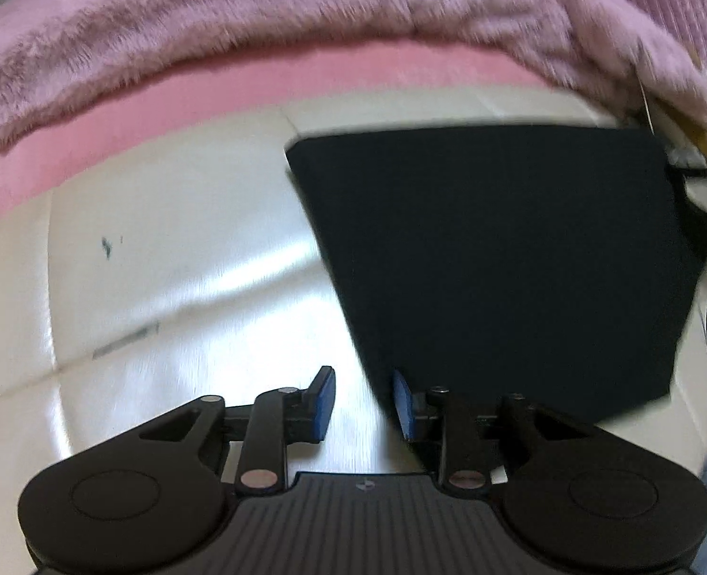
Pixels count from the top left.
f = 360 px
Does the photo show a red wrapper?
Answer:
no
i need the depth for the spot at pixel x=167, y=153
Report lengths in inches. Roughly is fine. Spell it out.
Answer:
nine inches
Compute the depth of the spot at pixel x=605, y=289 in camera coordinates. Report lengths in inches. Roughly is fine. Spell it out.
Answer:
seven inches
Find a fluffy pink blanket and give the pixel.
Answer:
x=315, y=26
